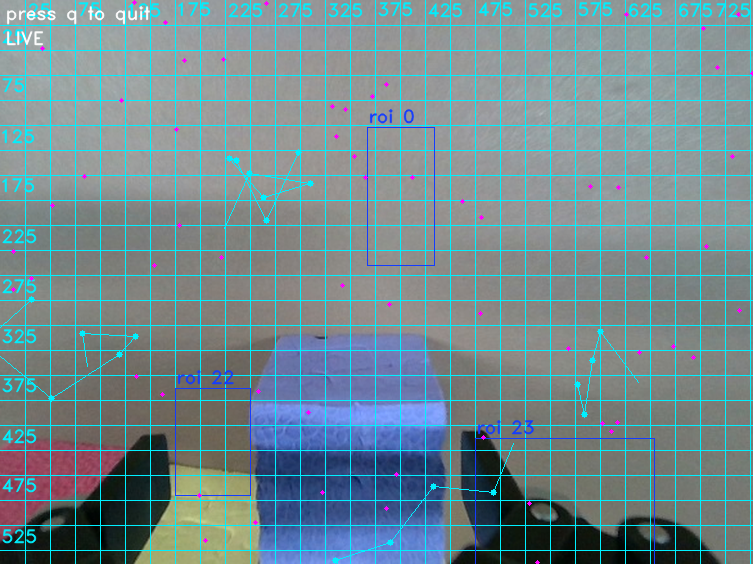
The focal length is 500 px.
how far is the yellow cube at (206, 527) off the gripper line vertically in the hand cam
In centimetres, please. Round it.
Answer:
down by 4 centimetres
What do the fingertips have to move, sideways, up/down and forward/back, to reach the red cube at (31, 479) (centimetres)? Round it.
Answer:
left by 12 centimetres, down by 4 centimetres, forward by 4 centimetres
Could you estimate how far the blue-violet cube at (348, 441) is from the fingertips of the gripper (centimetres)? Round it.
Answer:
2 centimetres
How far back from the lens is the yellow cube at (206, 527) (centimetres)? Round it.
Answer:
18 centimetres
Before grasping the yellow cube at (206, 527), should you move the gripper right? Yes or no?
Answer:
no
